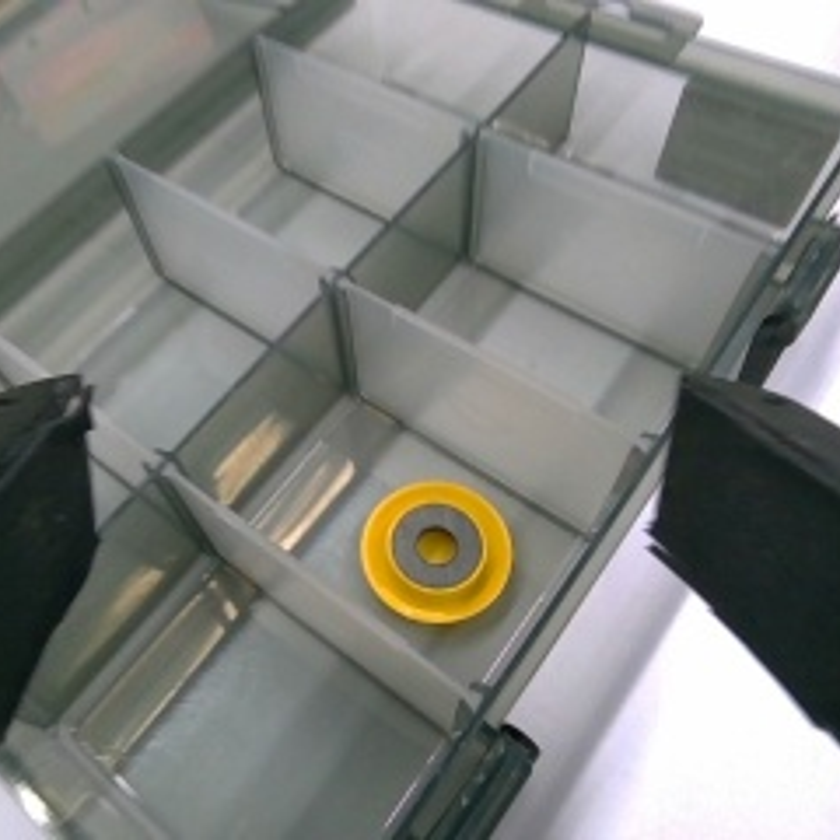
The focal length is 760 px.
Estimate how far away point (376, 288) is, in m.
0.159
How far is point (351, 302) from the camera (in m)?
0.146
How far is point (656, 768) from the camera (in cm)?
13.4
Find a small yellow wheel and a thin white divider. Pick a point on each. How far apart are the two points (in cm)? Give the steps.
Small yellow wheel: pixel (435, 533), depth ≈ 15.4 cm
Thin white divider: pixel (334, 617), depth ≈ 12.5 cm
Offset in the image plane ≈ 2.3 cm
Depth offset = 15.4 - 12.5 = 2.9 cm
Total distance = sqrt(offset in the image plane^2 + depth offset^2) = sqrt(2.3^2 + 2.9^2) = 3.7 cm
